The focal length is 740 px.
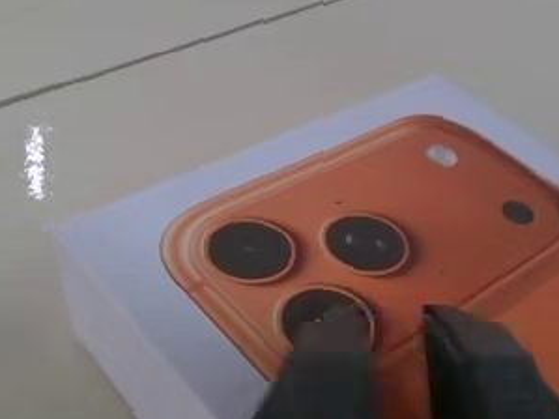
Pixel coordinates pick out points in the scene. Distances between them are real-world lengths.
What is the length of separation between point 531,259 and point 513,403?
6.4cm

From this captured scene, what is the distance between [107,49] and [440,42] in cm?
10.4

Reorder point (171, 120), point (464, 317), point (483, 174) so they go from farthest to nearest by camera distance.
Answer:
point (171, 120) → point (483, 174) → point (464, 317)

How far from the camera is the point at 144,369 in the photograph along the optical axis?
0.114m

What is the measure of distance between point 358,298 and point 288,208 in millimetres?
24

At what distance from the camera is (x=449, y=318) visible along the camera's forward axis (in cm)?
9.9

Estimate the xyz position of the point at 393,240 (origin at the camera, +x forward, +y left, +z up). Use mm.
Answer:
(129, -20, -5)

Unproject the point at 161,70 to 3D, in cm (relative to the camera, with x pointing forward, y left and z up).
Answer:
(21.1, 3.2, 3.9)

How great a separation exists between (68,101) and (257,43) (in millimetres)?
62

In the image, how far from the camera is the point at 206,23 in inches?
9.25

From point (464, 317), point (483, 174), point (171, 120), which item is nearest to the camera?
point (464, 317)

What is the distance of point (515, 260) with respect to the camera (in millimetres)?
130

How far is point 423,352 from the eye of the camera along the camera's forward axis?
4.27 inches

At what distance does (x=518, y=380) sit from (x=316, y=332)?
0.092 ft

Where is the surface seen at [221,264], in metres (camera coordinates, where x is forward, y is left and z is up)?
(0.121, 0.009, -0.009)

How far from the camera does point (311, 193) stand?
0.450ft

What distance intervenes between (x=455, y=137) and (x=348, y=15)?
0.105 m

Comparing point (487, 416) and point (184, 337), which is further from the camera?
point (184, 337)

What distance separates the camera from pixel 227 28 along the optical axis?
0.233 m

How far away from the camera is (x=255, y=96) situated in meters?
0.207

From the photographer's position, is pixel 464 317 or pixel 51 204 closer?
pixel 464 317

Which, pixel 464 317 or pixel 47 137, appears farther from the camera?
pixel 47 137

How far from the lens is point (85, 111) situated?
0.193 meters
